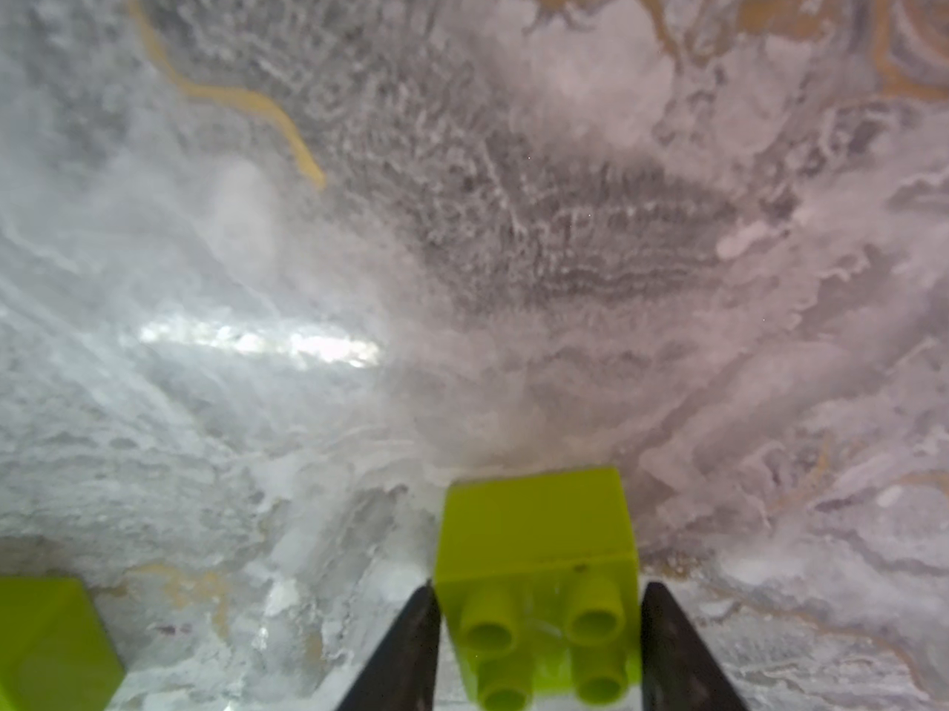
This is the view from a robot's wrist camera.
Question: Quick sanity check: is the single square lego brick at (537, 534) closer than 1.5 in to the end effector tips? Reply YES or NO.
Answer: YES

